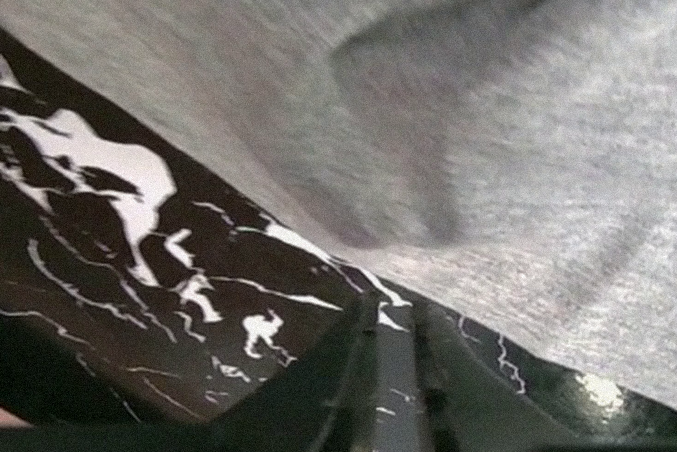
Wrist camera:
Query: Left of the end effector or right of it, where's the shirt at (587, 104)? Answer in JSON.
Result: {"result": "right"}
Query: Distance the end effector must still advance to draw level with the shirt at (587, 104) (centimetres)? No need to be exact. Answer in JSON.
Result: {"result_cm": 1}
